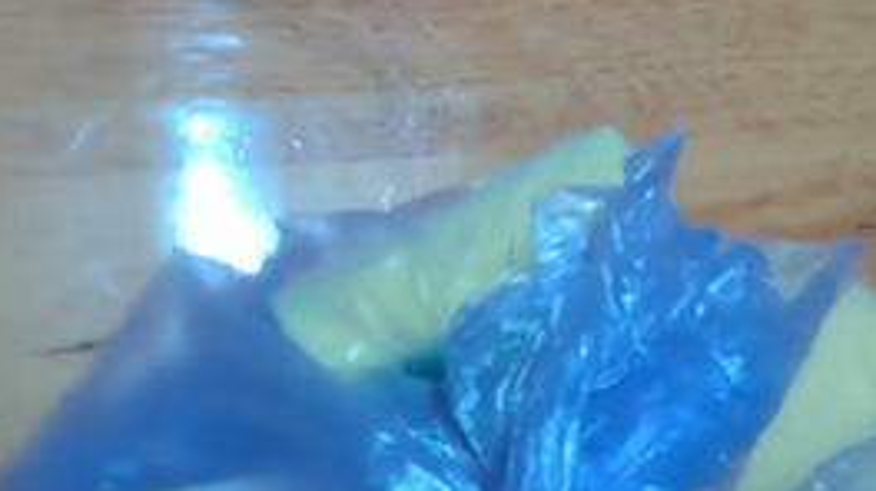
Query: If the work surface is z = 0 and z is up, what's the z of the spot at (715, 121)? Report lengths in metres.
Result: Approximately 0.000 m
